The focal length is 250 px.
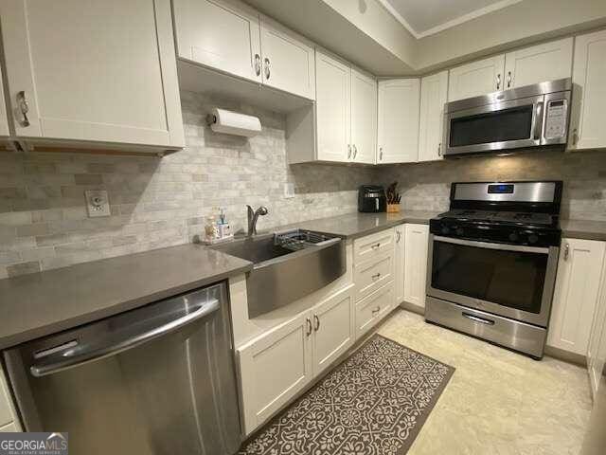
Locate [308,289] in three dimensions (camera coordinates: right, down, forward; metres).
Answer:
(0.03, 0.32, 1.31)

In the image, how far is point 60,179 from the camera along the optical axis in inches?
43.6

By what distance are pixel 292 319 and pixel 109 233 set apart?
1.00 m

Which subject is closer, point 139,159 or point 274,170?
point 139,159

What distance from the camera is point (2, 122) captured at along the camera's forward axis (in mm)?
766

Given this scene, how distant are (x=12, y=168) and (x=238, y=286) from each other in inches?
40.2

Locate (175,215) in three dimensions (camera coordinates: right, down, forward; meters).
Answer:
(-0.74, -0.07, 1.45)

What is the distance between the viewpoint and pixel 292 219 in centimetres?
211

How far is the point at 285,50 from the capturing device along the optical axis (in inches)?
59.7

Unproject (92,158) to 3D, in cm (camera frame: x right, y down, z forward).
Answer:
(-99, -32, 118)

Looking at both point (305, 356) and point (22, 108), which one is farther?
point (305, 356)

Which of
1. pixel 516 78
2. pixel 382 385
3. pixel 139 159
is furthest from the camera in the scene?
pixel 516 78

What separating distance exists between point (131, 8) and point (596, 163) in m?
2.96

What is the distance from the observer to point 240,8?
1.29m

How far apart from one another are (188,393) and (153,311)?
1.21 ft

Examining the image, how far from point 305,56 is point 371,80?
907 mm

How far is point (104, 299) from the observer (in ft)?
2.56

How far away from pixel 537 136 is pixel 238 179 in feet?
6.87

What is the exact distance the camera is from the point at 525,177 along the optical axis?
6.89ft

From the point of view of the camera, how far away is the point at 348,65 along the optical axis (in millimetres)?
2021

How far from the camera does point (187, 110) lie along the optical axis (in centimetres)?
146

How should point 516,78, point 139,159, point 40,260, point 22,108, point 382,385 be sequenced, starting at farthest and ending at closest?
1. point 516,78
2. point 382,385
3. point 139,159
4. point 40,260
5. point 22,108

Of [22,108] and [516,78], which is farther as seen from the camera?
[516,78]
